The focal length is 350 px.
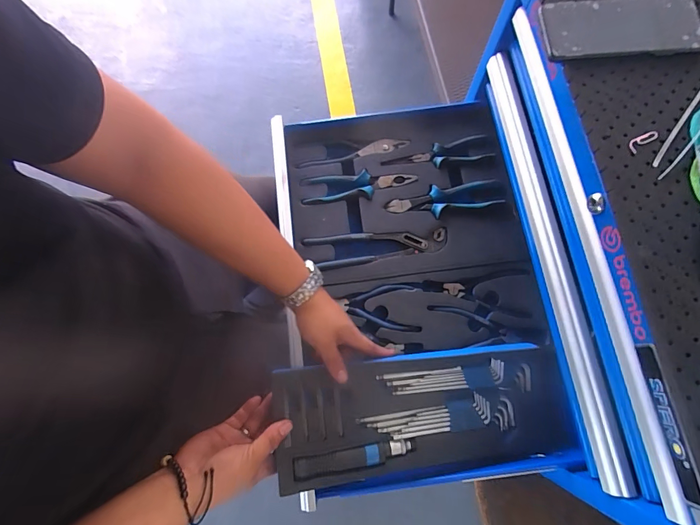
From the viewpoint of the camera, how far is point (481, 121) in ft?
2.07

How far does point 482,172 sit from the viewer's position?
0.61 meters

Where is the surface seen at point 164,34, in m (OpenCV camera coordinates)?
(-0.884, -1.089, 1.691)

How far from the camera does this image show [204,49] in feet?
5.44

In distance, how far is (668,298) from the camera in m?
0.31

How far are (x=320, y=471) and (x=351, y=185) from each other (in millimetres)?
433

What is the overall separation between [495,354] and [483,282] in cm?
12.1

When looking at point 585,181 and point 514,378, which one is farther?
point 514,378

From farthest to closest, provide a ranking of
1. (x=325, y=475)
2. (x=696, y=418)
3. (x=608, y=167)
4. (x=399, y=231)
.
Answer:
1. (x=399, y=231)
2. (x=325, y=475)
3. (x=608, y=167)
4. (x=696, y=418)

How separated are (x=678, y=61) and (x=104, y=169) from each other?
1.923 feet

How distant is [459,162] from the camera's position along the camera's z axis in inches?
24.39

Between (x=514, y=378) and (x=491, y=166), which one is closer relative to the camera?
(x=514, y=378)

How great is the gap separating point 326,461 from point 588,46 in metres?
0.56

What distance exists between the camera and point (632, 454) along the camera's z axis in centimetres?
40.0

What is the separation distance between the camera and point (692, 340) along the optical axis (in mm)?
304

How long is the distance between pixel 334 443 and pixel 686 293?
402 millimetres

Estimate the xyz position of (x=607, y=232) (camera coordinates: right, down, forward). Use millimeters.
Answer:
(259, -30, 356)

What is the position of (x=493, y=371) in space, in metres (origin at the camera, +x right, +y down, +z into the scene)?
(0.203, 0.153, 0.500)

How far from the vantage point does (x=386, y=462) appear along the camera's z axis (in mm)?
475

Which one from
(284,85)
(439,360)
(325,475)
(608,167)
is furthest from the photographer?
(284,85)

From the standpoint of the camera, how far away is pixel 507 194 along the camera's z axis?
23.10 inches

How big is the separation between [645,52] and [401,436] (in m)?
0.53
